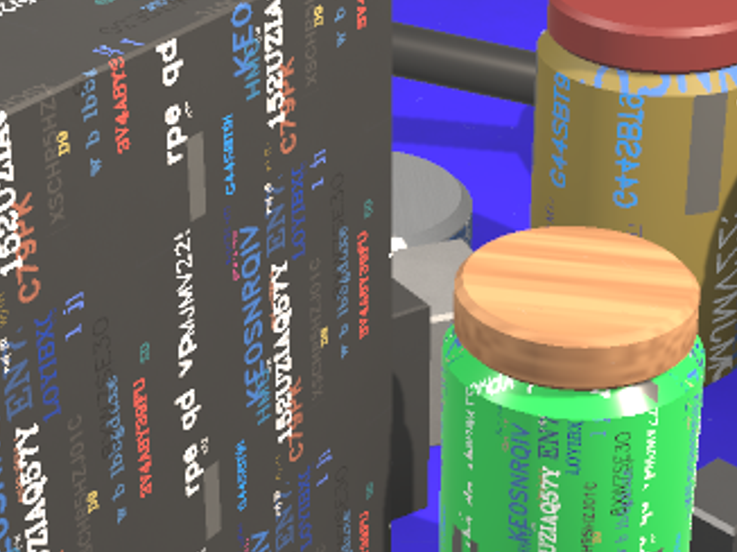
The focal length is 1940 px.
<question>In this picture, how far from the camera is the block @ (x=735, y=532)? Round it.</question>
<answer>~53 cm</answer>
<question>From the camera, how far is the jar @ (x=564, y=451)? Round it.</question>
<answer>~46 cm</answer>
<question>Pick the nearer of the box @ (x=21, y=397) and the surface at (x=414, y=340).</question>
<answer>The box @ (x=21, y=397)</answer>
<question>i need the depth for the surface at (x=597, y=245)
Round it.</question>
<answer>~49 cm</answer>
<question>The surface at (x=505, y=37) vs the surface at (x=290, y=485): how much deeper into the scene is the first? Round it.</question>
<answer>~47 cm</answer>
<question>What's the depth to the surface at (x=123, y=444)? Round it.</question>
<answer>~39 cm</answer>
<question>How far is it from the surface at (x=414, y=340) over to the jar @ (x=564, y=451)? Round it.</question>
<answer>~10 cm</answer>
<question>When you look at this picture and think about how far things are from the camera, which would you say is nearer, the surface at (x=231, y=123) or the surface at (x=518, y=69)?</question>
<answer>The surface at (x=231, y=123)</answer>
